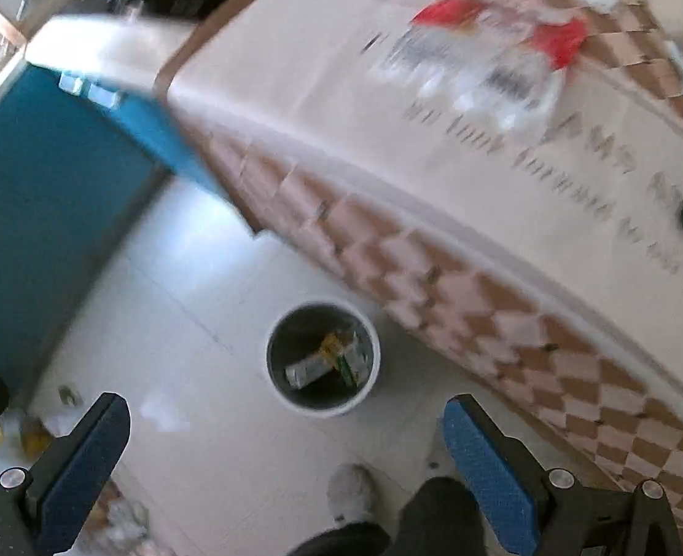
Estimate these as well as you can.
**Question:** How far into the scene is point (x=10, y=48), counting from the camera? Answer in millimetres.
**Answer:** 568

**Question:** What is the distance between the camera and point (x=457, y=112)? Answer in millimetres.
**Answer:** 270

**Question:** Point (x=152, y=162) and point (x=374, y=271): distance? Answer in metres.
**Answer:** 1.114

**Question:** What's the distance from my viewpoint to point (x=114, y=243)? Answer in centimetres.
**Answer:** 122.8

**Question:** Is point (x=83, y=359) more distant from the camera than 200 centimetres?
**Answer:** No.

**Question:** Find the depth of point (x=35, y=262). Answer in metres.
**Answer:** 0.945

